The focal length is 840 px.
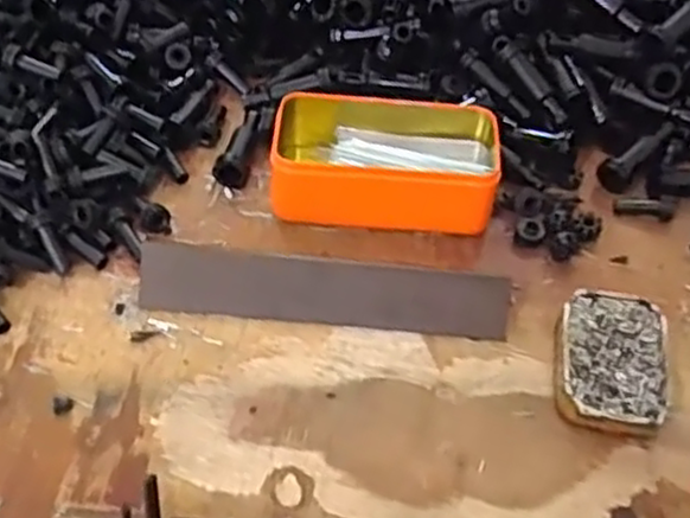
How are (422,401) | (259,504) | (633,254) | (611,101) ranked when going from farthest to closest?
(611,101), (633,254), (422,401), (259,504)

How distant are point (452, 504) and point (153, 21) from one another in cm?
39.7

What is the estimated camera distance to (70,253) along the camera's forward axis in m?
0.514

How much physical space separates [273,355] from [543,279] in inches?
7.04

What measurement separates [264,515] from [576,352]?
0.195 meters

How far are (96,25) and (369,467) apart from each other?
0.366m

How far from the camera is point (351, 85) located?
24.16 inches

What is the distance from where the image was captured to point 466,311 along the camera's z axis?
49.8 centimetres

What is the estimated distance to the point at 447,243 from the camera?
55.0 cm

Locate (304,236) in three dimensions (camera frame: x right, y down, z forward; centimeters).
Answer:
(-2.6, -1.4, 55.1)

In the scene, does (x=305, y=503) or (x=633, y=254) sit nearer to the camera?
(x=305, y=503)

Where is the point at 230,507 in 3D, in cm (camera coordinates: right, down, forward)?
(-5.8, 12.6, 42.1)

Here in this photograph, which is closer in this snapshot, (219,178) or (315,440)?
(315,440)

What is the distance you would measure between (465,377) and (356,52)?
11.11 inches

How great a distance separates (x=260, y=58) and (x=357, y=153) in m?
0.121

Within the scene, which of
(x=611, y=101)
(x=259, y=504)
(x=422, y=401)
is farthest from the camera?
(x=611, y=101)

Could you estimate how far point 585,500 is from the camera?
434 mm

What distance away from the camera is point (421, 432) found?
0.459 metres

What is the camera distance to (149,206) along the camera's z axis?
0.536 metres

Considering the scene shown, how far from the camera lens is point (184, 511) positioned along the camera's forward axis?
419mm

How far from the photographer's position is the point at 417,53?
61.8 centimetres

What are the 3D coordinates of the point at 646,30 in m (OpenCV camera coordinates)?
(0.209, -0.158, 0.593)
